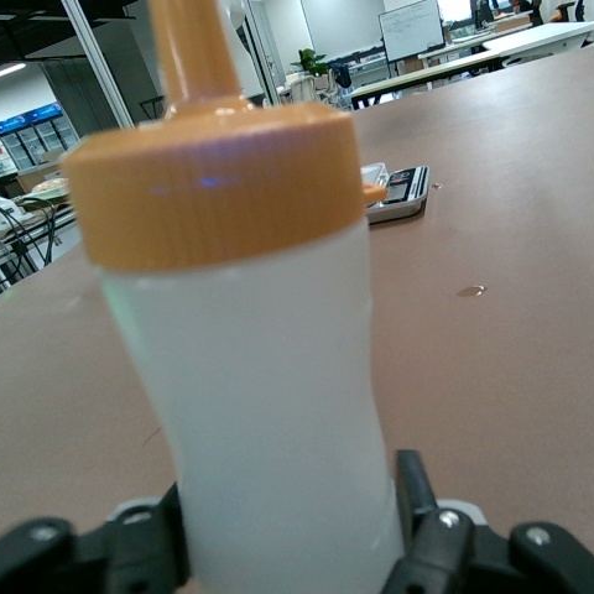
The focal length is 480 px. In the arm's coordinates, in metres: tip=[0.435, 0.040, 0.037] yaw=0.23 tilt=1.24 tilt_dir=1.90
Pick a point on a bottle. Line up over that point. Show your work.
Bottle: pixel (260, 373)
Going straight down, the gripper lands at: (349, 557)
Offset right in the picture ≈ 0.014 m (measured in the arm's xy plane; from this camera angle, the point appears left of the landing spot)
Offset up in the picture ≈ -0.040 m (measured in the arm's xy plane; from this camera angle, the point appears above the landing spot)
Picture right, in the arm's axes = (cos(yaw), sin(yaw)) = (cos(0.23), sin(0.23)) = (0.974, 0.228)
Picture up, in the arm's axes = (-sin(yaw), cos(yaw)) = (-0.228, 0.974)
Move = offset right * picture right + offset up * picture up = 0.014 * (0.974, 0.228) + (-0.040) * (-0.228, 0.974) = (0.023, -0.036) m
Goal = tip + move = (0.435, 0.040) + (0.023, -0.036) = (0.458, 0.004) m
Length of the move = sqrt(0.023^2 + (-0.036)^2) = 0.043 m
Lined up already (within 0.02 m)? 0.043 >= 0.02, so no
